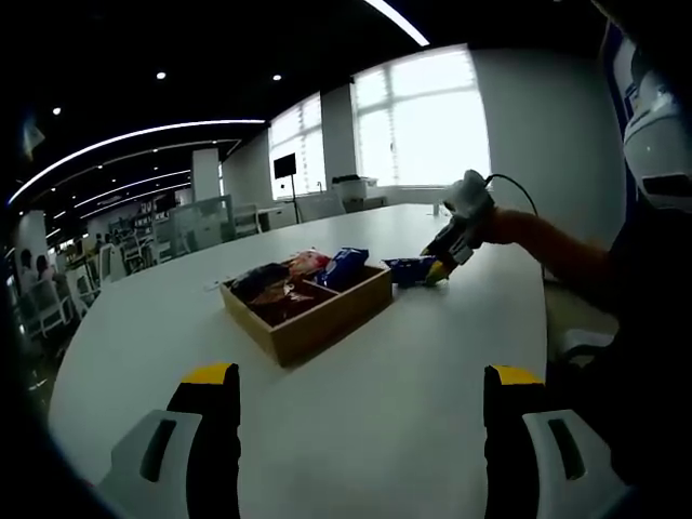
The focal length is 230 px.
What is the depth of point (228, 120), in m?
2.952
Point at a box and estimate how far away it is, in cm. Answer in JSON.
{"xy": [289, 341], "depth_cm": 21.9}
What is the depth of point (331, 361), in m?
0.223
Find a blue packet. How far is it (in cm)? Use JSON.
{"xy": [347, 264], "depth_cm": 34.9}
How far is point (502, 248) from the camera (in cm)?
55.9
